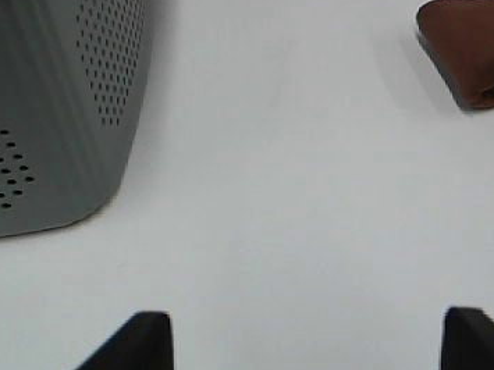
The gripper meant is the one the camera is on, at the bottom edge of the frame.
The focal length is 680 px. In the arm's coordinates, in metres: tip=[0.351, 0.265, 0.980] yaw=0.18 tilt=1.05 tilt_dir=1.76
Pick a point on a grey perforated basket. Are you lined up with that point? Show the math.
Grey perforated basket: at (71, 82)
Spot straight below the gripper: below the picture
Error right in the picture: about -0.128 m
Error up in the picture: about 0.234 m
Picture right, in the arm's axes = (cos(yaw), sin(yaw)) = (cos(0.18), sin(0.18)) = (0.984, 0.179)
Picture up, in the arm's axes = (-sin(yaw), cos(yaw)) = (-0.179, 0.984)
Move = error right * picture right + error up * picture up = -0.128 * (0.984, 0.179) + 0.234 * (-0.179, 0.984) = (-0.168, 0.207) m
New position = tip + move = (0.351, 0.265) + (-0.168, 0.207) = (0.183, 0.472) m
Distance to move = sqrt((-0.168)^2 + 0.207^2) = 0.267 m
Lined up (within 0.02 m)? 0.267 >= 0.02, so no
